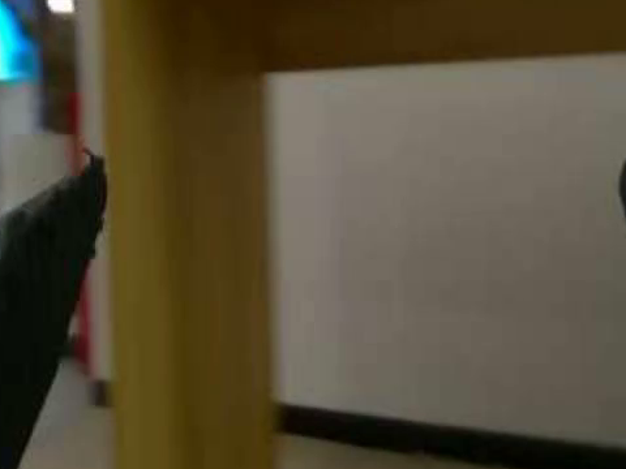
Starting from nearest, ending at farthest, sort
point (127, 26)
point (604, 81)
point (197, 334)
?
1. point (127, 26)
2. point (197, 334)
3. point (604, 81)

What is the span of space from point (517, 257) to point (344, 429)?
0.397 meters

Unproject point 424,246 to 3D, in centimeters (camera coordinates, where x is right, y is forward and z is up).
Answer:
(20.1, 115.0, -1.6)

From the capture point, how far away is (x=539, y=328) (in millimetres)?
1096

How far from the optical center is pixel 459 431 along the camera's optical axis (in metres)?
1.141

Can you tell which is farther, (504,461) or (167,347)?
(504,461)

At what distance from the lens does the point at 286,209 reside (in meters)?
1.218

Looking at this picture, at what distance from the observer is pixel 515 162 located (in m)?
1.089

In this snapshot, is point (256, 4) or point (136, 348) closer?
point (136, 348)

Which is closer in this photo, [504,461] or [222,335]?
[222,335]

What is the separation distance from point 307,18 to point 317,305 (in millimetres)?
464

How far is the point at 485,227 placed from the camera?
1.114 meters

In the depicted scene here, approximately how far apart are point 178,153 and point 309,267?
1.618 ft

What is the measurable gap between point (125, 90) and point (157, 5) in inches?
3.93

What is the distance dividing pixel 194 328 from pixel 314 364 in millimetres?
454

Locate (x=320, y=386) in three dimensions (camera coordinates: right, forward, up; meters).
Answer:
(0.014, 1.231, -0.217)

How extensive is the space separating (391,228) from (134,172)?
0.586 m

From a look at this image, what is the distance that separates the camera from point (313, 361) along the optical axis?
1232 mm

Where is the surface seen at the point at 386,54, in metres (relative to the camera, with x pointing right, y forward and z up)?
(0.102, 0.872, 0.189)

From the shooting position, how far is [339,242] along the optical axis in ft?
3.935

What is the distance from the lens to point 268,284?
1.034 m

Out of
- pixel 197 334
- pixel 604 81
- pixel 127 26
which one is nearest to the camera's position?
pixel 127 26

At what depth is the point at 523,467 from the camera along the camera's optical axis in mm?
1089
